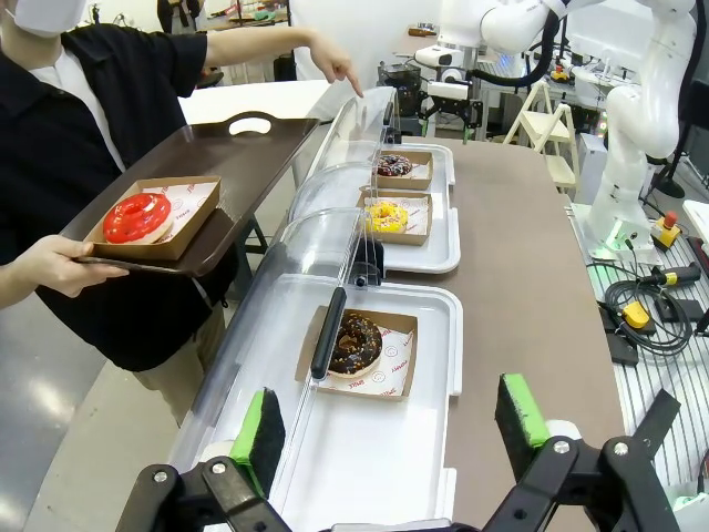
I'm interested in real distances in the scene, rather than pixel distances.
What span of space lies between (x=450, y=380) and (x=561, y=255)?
371mm

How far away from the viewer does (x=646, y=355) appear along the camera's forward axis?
2.188ft

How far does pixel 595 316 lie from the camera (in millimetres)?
574

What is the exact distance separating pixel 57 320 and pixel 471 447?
7.250 feet

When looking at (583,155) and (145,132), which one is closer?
(145,132)

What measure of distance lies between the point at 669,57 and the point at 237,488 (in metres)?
0.919

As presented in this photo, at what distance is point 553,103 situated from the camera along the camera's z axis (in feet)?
6.422

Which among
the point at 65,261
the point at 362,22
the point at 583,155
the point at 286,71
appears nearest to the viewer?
the point at 65,261

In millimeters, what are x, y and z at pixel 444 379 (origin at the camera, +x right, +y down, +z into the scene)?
(119, 141, 502)

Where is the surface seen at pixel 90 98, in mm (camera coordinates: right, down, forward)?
(-372, -244, 444)

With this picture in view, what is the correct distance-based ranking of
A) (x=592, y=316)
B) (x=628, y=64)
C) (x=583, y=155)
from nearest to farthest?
(x=592, y=316), (x=628, y=64), (x=583, y=155)

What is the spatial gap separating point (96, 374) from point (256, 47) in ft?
5.210

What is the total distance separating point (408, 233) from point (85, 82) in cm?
59.3

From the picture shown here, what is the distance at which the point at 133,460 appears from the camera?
49.09 inches

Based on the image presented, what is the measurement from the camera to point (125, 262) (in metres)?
0.366

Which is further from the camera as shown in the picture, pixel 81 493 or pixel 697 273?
pixel 81 493

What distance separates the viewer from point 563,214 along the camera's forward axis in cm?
77.6

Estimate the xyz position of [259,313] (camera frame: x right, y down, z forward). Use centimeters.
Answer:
(-13.9, 6.3, 58.4)

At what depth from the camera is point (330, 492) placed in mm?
406

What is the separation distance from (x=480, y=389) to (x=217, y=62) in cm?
71.5

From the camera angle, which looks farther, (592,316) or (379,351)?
(592,316)

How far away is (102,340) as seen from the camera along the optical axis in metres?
0.587

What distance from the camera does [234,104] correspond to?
1.352 m
